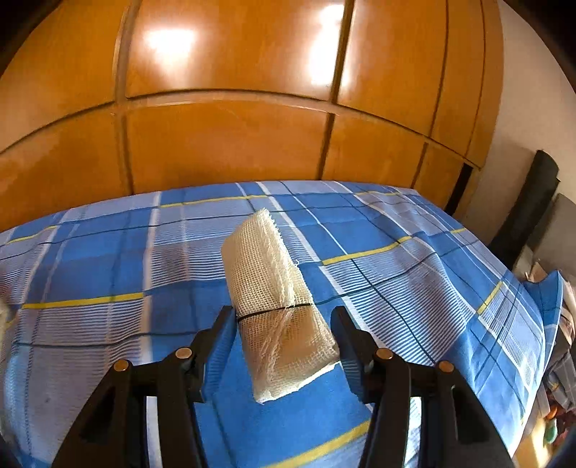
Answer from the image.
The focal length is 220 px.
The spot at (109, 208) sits 9.9 inches from the camera.
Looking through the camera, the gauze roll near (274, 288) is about 4.6 inches away.
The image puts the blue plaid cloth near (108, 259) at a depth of 7.1 inches.
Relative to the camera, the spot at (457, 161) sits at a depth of 25.3 inches.
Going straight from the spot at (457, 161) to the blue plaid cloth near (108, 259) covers 42.5 inches.
